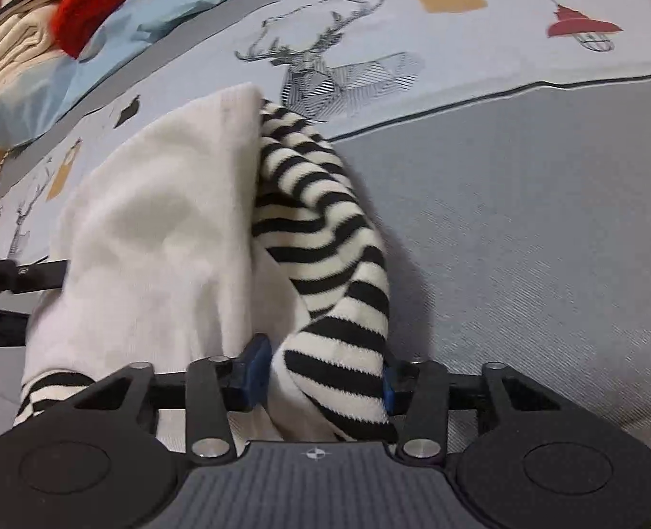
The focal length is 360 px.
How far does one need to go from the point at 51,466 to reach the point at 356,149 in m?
0.231

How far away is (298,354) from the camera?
116 mm

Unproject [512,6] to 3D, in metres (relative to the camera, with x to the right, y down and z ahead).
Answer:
(0.175, -0.238, 0.235)

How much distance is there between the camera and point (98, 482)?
4.1 centimetres

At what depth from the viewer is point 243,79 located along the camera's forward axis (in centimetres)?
33.9

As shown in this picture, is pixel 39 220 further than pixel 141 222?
Yes

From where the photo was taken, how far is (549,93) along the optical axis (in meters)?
0.188

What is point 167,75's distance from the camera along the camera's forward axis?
0.447 m

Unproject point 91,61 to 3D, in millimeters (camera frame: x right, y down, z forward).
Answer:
(-587, -513, 654)

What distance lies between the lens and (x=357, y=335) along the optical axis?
0.377 feet

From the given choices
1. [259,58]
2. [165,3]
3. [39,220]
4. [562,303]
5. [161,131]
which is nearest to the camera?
[562,303]

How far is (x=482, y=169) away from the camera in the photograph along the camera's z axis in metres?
0.188

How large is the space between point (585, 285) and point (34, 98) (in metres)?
1.163

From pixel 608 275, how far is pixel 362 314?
129 mm

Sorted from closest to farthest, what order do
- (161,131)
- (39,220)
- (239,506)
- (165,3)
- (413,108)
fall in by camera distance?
(239,506) → (161,131) → (413,108) → (39,220) → (165,3)

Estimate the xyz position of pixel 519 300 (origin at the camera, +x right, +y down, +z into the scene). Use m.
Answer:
(0.093, 0.017, 0.154)

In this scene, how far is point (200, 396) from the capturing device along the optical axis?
0.244 feet

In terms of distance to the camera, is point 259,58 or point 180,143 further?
point 259,58

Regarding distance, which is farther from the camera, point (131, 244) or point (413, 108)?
point (413, 108)

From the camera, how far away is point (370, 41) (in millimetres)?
281

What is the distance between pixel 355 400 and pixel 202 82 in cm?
41.0

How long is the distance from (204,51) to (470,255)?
461 millimetres

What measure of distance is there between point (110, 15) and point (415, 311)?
905 millimetres
